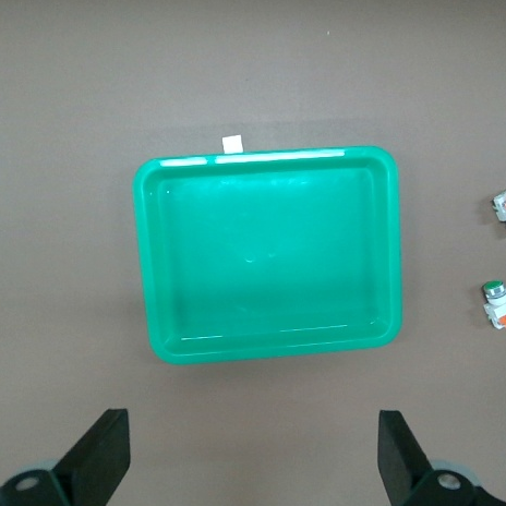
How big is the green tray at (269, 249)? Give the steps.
Actual span ≈ 32.9 cm
Edge pixels: (141, 263), (399, 245)
Span in the image = √((399 - 141)² + (263 - 245)²) = 259 px
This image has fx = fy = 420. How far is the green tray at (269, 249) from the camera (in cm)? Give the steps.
Depth = focal length · actual span / span in the image = 420 · 32.9 / 259 = 53.4 cm
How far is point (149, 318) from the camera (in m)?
0.536
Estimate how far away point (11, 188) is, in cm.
53.0
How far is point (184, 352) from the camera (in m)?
0.549
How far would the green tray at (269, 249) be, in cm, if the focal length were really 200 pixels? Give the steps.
Depth = focal length · actual span / span in the image = 200 · 32.9 / 259 = 25.4 cm
